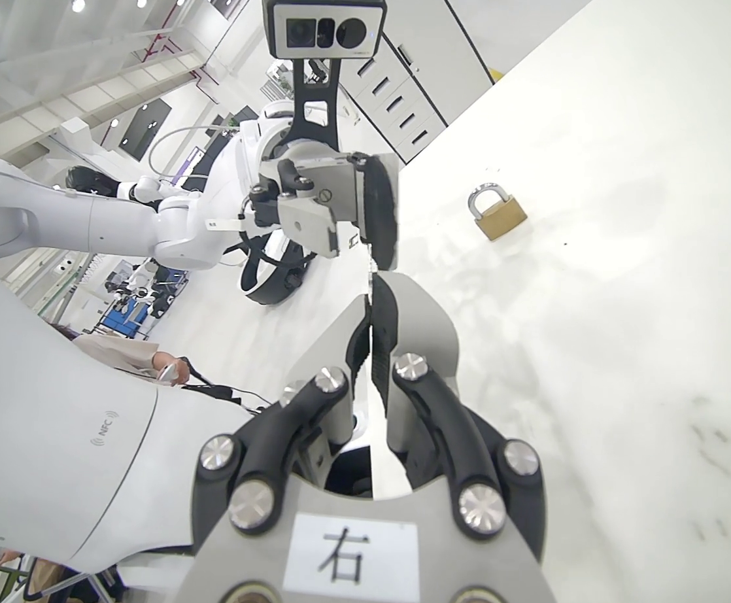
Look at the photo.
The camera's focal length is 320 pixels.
the point at (x=329, y=414) distance to camera (cm): 8.3
depth of the point at (x=697, y=321) (cm): 18.1
depth at the point at (x=426, y=286) (cm): 38.1
farther of the point at (x=592, y=301) and the point at (x=354, y=163): point at (x=592, y=301)
less depth (the point at (x=397, y=65) vs the point at (x=655, y=460)): point at (x=655, y=460)
